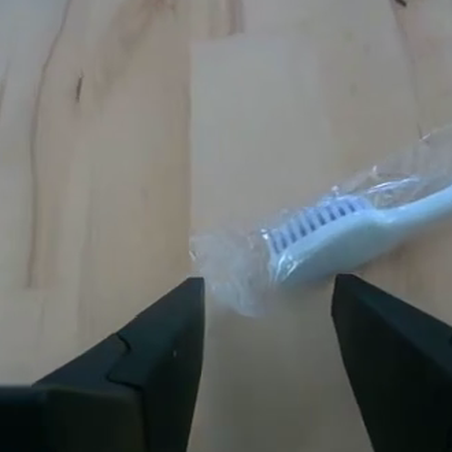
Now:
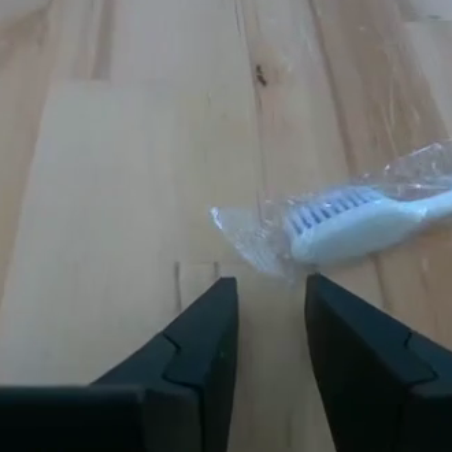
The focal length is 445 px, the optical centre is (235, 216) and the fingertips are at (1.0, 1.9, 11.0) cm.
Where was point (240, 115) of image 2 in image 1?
[382, 42]
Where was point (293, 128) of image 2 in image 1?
[442, 46]
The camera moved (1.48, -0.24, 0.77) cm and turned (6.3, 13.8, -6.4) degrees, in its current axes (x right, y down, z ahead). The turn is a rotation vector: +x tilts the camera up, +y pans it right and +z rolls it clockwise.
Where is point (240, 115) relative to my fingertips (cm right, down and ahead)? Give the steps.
Same point in image 1: (382, 42)
Lens distortion: small
Corrected for the turn = (382, 42) rotated by (-6.3, -13.8, 6.4) degrees = (281, 114)
Disparity in x = 281 - 240 = 41 px
Pixels from centre = 281 - 235 = 46 px
Depth = (focal length * move right - pixels from centre * move ahead) / disparity = (445 * 1.48 - 46 * 0.77) / 41 = (658.6 - 35.42) / 41 = 623.18 / 41 = 15.2 cm
Right of the camera = (x - centre x) * depth / focal length = (240 - 235) * 15.2 / 445 = 0.2 cm
Down from the camera = (y - centre y) * depth / focal length = (115 - 216) * 15.2 / 445 = -3.4 cm
From the fingertips = (right, down, depth) - fingertips = (0.2, -3.4, 15.2) - (1.0, 1.9, 11.0) = (-0.8, -5.3, 4.2) cm
Would the fingertips close on that exact spot? no
